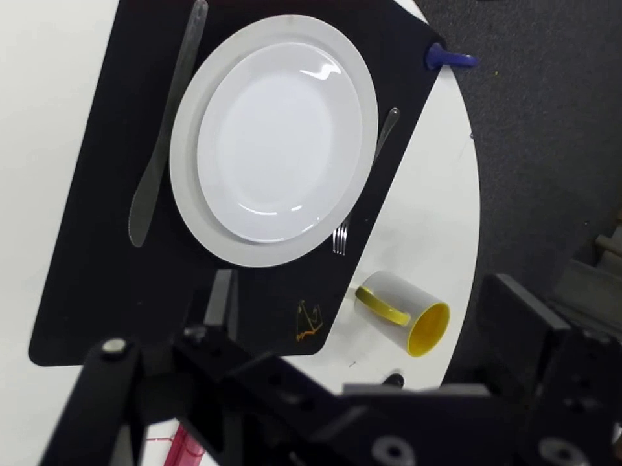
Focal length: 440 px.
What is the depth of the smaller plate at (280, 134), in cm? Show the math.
Actual span ≈ 18.9 cm
Edge pixels: (250, 240), (309, 44)
Span in pixels = √((309 - 250)² + (240 - 44)²) = 205 px
Distance from the camera = focal length × actual span / span in pixels = 440 × 18.9 / 205 = 40.6 cm
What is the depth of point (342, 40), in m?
0.417
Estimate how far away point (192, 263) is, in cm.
44.3
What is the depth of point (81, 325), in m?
0.403
